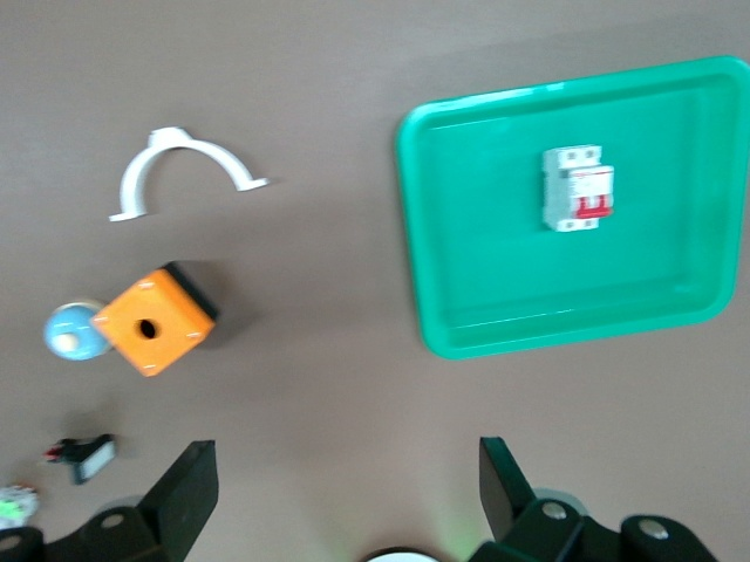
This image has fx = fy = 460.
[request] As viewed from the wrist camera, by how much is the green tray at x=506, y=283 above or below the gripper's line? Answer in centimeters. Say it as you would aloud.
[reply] Up: two centimetres.
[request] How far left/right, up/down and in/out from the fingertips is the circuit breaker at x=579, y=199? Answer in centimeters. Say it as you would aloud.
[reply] Right: nineteen centimetres / up: eleven centimetres / forward: twenty-five centimetres.
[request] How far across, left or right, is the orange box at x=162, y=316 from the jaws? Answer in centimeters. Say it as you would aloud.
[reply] Left: nineteen centimetres.
